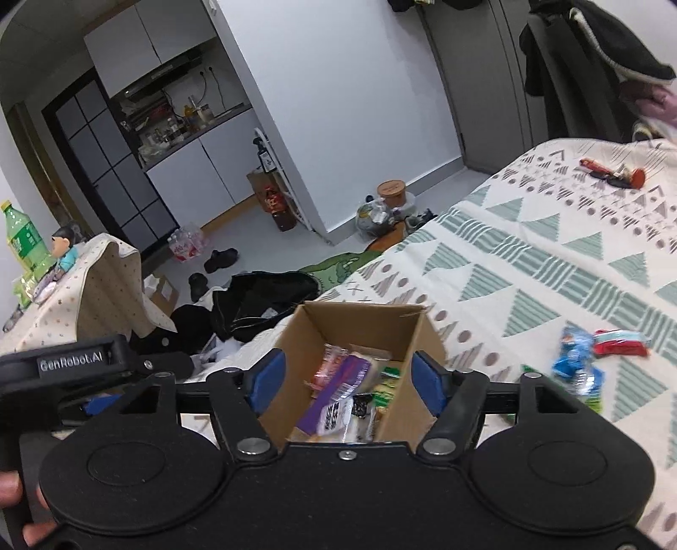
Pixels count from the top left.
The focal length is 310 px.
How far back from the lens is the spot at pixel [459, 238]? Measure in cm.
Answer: 49.5
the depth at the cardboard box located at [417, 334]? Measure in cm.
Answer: 26.6
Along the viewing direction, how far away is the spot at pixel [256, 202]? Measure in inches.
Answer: 95.4
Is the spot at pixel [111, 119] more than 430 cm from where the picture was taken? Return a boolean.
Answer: false
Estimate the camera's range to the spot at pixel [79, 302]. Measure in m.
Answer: 0.381
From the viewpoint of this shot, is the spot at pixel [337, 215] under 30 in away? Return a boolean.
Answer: false
